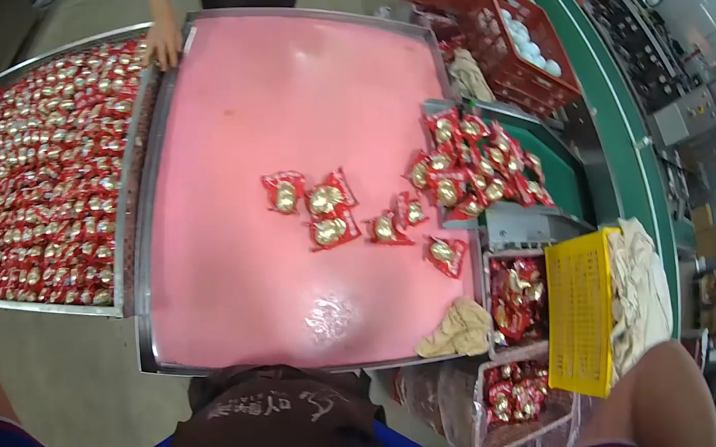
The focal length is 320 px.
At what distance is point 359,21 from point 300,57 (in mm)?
279

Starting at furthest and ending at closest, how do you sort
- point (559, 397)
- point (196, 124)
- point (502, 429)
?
1. point (559, 397)
2. point (502, 429)
3. point (196, 124)

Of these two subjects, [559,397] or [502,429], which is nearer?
[502,429]

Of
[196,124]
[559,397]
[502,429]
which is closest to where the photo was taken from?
[196,124]

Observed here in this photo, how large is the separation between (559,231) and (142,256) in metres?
1.21

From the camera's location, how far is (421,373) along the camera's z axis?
106.7 cm

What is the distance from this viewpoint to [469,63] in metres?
0.81

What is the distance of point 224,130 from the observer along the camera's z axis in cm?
72.1

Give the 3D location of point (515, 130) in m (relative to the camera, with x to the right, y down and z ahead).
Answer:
(0.544, -0.323, 0.966)

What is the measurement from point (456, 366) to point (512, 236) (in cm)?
40.9

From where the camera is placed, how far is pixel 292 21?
85.7cm

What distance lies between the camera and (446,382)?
0.87 metres

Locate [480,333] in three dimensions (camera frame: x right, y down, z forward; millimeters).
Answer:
(300, 261, 698)

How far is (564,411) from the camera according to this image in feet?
2.77

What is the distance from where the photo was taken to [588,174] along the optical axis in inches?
42.92

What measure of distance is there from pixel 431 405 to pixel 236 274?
0.82 metres

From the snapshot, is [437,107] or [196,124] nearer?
[196,124]

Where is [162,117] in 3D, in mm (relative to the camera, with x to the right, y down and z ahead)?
(-496, -282, 673)

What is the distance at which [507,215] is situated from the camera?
0.74 m

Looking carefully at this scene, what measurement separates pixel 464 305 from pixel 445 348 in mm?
115

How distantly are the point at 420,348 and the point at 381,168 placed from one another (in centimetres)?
45.0

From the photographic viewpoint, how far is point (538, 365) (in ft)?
3.24
